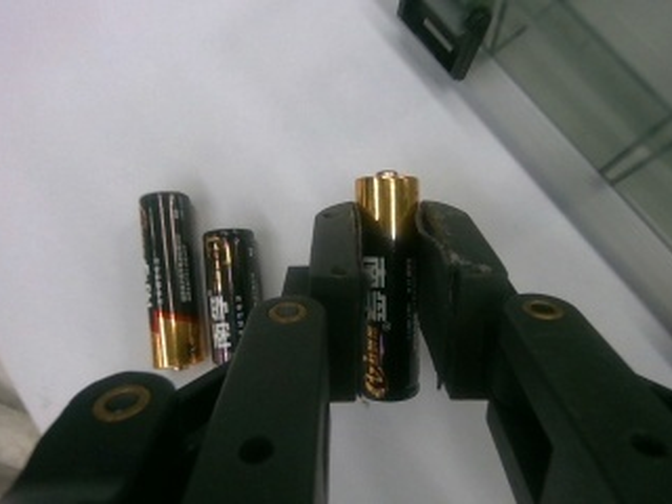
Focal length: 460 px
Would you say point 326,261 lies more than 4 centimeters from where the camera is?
Yes.
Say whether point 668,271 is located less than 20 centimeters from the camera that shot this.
Yes.
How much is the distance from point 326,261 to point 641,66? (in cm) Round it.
The actual distance between point 326,261 and point 641,66 is close to 11 centimeters.
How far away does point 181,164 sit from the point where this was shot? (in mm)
Along the camera's viewing axis, point 181,164 is 143 millimeters out.
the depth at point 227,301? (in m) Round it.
The range from the camera to point 227,301 is 0.12 meters.
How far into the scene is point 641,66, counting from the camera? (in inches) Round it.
Seen from the camera, point 641,66 lies at a depth of 5 inches.
